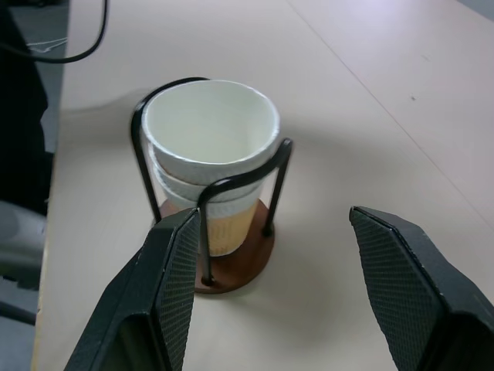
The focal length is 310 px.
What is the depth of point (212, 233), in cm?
20.5
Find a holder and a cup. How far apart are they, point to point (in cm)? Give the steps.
Holder: at (206, 285), depth ~ 22.9 cm
Cup: at (211, 131), depth ~ 19.9 cm
Offset in the image plane ~ 11.0 cm
Depth offset = 22.9 - 19.9 = 3.0 cm
Distance = sqrt(offset in the image plane**2 + depth offset**2) = sqrt(11.0**2 + 3.0**2) = 11.4 cm
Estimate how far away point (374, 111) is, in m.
0.389
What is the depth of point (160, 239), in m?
0.075
